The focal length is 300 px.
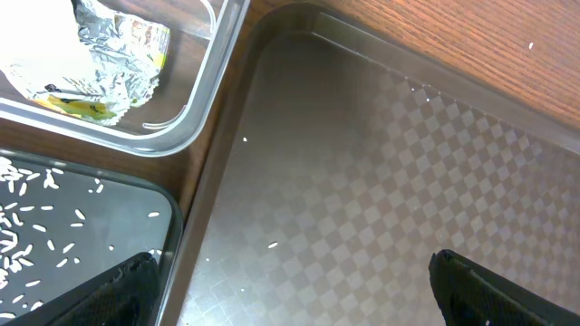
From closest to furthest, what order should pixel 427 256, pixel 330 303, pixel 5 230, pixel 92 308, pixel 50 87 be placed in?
pixel 92 308 < pixel 50 87 < pixel 5 230 < pixel 330 303 < pixel 427 256

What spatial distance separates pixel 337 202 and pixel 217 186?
0.090 meters

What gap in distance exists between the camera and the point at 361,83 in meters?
0.233

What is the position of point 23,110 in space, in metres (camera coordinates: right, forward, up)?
(-0.156, 0.169, 0.031)

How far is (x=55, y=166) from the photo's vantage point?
17.4cm

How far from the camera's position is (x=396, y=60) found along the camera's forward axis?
239 millimetres

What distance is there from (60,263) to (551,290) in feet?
1.372

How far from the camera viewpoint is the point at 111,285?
3.00 inches

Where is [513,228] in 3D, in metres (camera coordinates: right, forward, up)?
(0.211, 0.277, -0.062)

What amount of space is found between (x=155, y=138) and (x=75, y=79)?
2.11 inches

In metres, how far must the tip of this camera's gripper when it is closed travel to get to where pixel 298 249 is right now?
0.125

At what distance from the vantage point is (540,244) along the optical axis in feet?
0.942

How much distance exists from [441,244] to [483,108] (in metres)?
0.130

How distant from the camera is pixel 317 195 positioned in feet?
0.726

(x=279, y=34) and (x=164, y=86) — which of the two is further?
(x=279, y=34)

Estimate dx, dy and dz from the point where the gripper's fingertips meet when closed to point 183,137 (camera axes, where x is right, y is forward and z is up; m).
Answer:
(-0.040, 0.015, 0.044)

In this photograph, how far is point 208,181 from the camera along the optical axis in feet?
0.643

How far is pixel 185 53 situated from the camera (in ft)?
0.646

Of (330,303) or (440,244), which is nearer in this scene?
(330,303)

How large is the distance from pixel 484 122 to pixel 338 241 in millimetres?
177

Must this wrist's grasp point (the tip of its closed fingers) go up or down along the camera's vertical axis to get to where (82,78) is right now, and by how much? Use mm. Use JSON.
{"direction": "up", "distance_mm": 71}

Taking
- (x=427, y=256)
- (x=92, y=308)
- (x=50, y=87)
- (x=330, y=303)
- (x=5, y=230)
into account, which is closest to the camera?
(x=92, y=308)

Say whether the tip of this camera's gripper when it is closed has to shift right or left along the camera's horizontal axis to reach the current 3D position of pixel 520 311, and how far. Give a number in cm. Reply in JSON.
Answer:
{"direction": "right", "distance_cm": 4.8}

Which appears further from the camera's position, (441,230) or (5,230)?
(441,230)

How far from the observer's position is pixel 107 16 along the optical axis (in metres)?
0.167

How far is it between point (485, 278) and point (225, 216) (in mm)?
160

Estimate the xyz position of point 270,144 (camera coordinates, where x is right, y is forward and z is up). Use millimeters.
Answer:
(-15, 212, 14)
